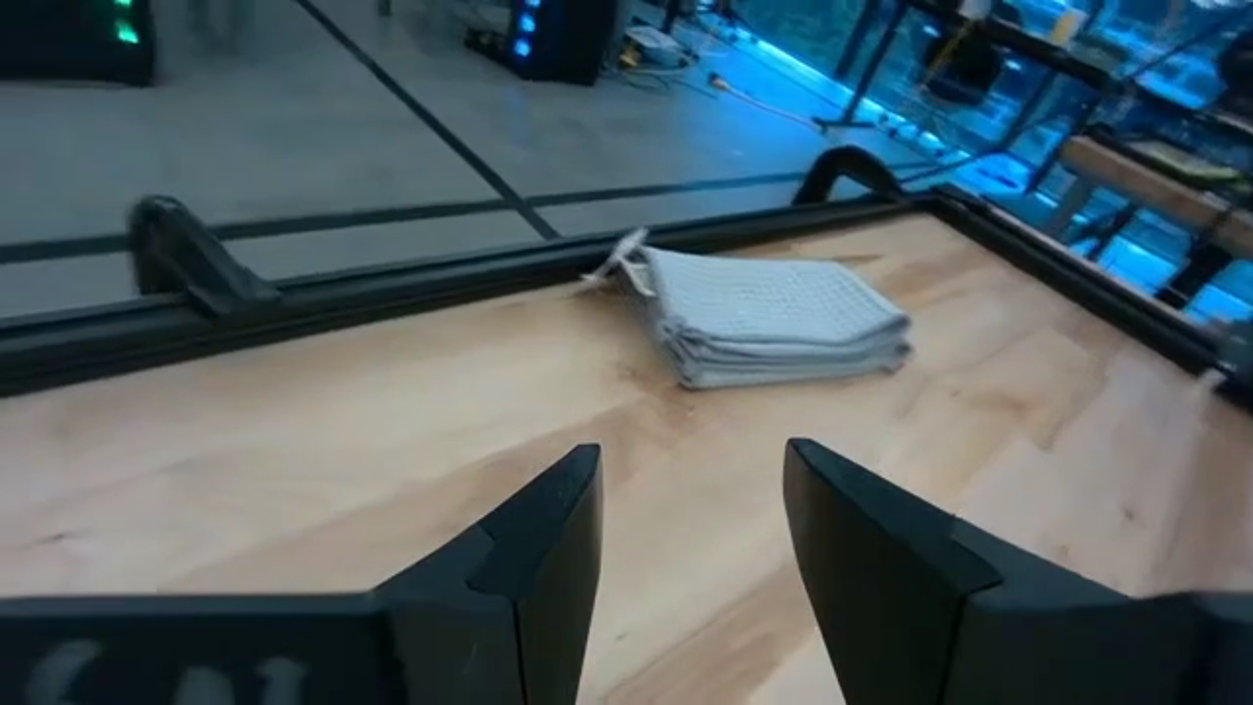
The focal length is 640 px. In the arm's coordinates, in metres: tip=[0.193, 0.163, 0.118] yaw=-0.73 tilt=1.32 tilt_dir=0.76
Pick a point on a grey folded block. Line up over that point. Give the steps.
Grey folded block: pixel (772, 320)
Where the gripper would land: below the picture
Gap right in the picture ≈ 0.112 m
Gap up in the picture ≈ 0.257 m
Picture right, in the arm's axes = (cos(yaw), sin(yaw)) = (cos(-0.73), sin(-0.73)) = (0.745, -0.667)
Picture up, in the arm's axes = (-sin(yaw), cos(yaw)) = (0.667, 0.745)
Move = gap right × picture right + gap up × picture up = 0.112 × (0.745, -0.667) + 0.257 × (0.667, 0.745) = (0.255, 0.117) m
Target = tip + move = (0.193, 0.163) + (0.255, 0.117) = (0.448, 0.280) m
Length of the move = √(0.255² + 0.117²) = 0.281 m
Lined up before the move (within 0.02 m)? 0.281 ≥ 0.02, so no
